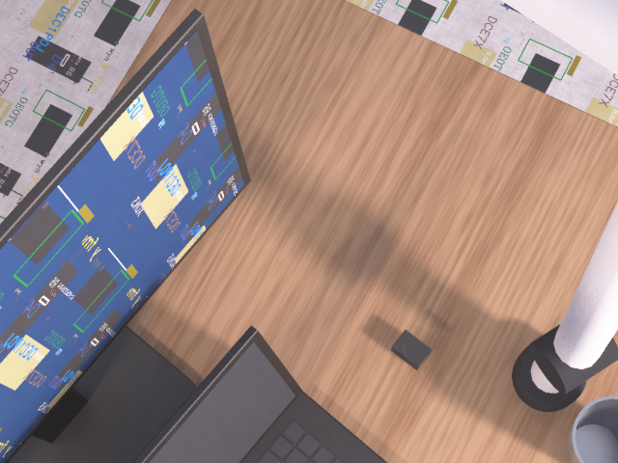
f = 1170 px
Operator: distance camera pixel (147,384)
Round it.
Robot: About 118 centimetres
Operator: distance camera the block at (410,349)
Round it.
Robot: About 116 centimetres
Operator: distance camera pixel (259,444)
Round it.
Robot: About 115 centimetres
Operator: distance camera pixel (182,458)
Round it.
Robot: About 102 centimetres
Operator: distance camera pixel (23,53)
Round it.
Robot: About 203 centimetres
Operator: distance camera pixel (365,282)
Round it.
Robot: About 121 centimetres
